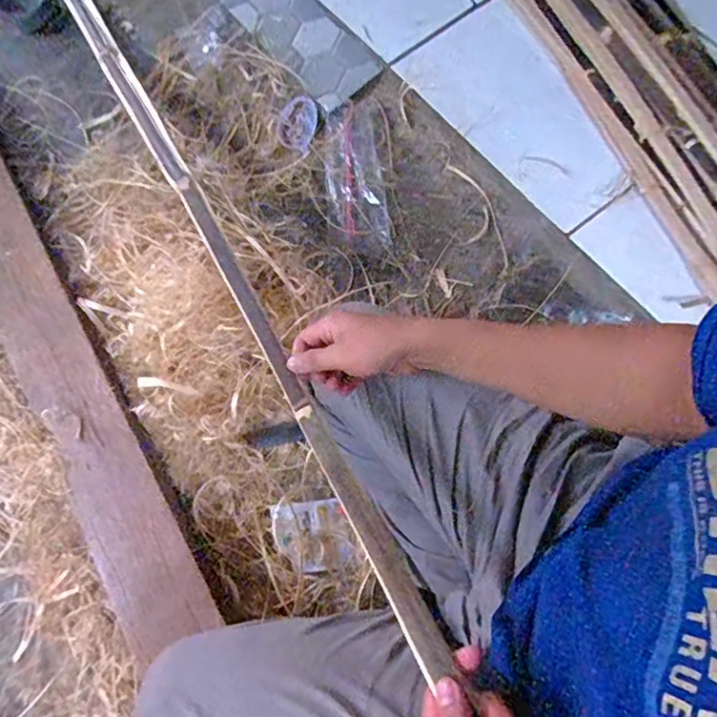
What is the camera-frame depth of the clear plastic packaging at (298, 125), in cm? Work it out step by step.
Edges: (310, 97), (286, 147)
Physical size across the line of sight ≈ 9.2 cm
Size in the image = √((310 − 286)² + (147 − 97)²) = 55 px
Focal length ≈ 540 px
Distance from the camera = focal length × physical size / size in the image = 540 × 9.2 / 55 = 90.3 cm
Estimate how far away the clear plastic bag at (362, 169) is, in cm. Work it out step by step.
Edges: (344, 104), (366, 254)
Physical size across the line of sight ≈ 23.7 cm
Size in the image = √((366 − 344)² + (254 − 104)²) = 152 px
Distance from the camera = focal length × physical size / size in the image = 540 × 23.7 / 152 = 84.2 cm
